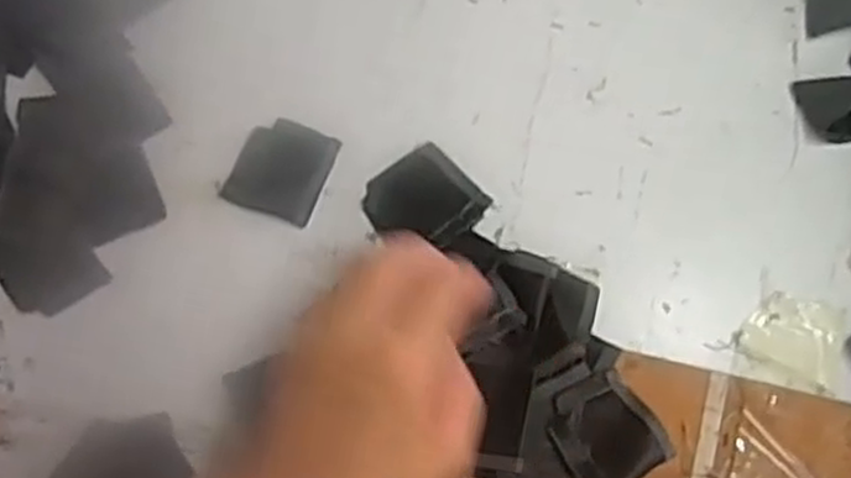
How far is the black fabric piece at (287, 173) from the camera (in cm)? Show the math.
Opposite edges: (299, 123), (259, 215)
Actual span ≈ 5.3 cm
Span in the image = sqrt((299 - 259)^2 + (215 - 123)^2) = 100 px
Focal length ≈ 950 px
Depth = focal length * actual span / span in the image = 950 * 5.3 / 100 = 50.4 cm
